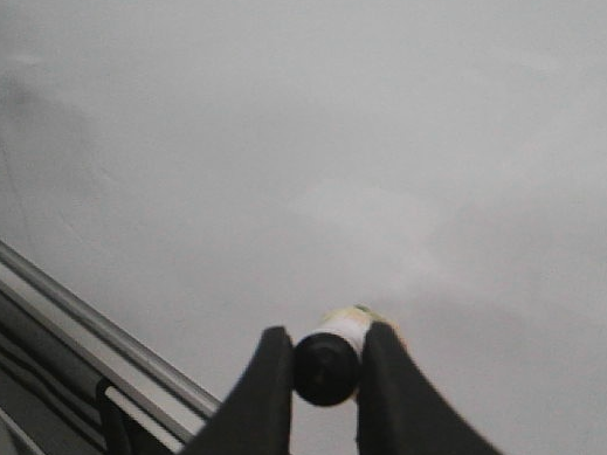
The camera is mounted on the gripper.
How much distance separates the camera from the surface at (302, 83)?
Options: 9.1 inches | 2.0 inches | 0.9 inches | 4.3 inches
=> 9.1 inches
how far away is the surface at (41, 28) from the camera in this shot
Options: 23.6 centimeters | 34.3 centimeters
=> 34.3 centimeters
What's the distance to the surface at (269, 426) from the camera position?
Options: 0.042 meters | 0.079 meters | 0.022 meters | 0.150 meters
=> 0.079 meters
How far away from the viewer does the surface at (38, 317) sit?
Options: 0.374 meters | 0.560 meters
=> 0.560 meters
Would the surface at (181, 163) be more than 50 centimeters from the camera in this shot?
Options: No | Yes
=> No
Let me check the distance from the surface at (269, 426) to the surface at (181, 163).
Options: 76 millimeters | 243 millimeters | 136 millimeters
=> 243 millimeters
